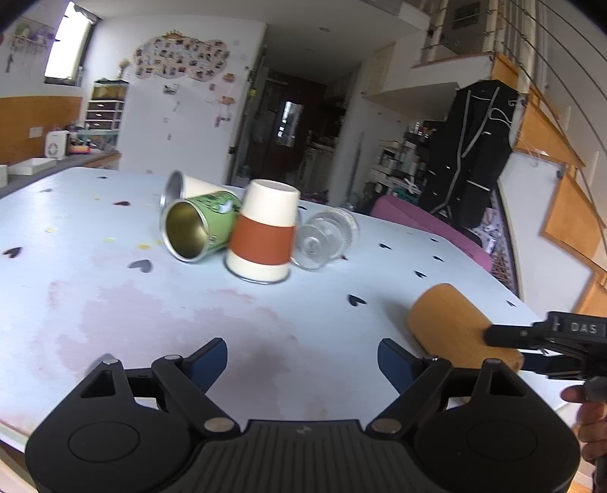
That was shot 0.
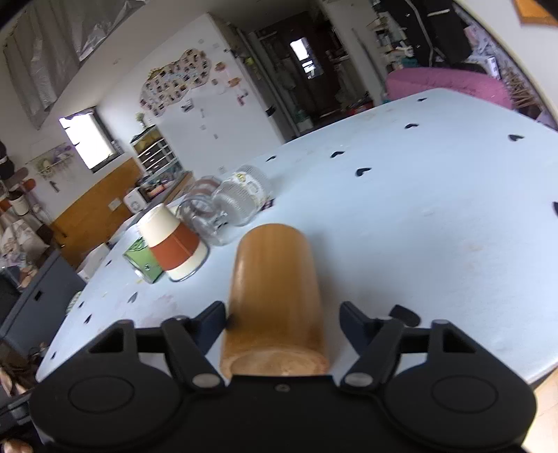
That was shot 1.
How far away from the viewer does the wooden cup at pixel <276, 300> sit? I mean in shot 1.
0.135 m
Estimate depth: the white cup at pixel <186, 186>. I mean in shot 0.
0.346 m
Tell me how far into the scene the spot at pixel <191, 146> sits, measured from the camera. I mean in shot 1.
2.553 m
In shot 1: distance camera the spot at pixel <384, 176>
0.324 m
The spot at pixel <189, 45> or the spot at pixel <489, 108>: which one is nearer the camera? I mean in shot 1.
The spot at pixel <489, 108>
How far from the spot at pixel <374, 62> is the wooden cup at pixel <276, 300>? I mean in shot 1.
2.442 m
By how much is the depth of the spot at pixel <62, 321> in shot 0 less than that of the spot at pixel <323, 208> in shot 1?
0.172 m
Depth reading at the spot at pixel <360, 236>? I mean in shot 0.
0.592 m
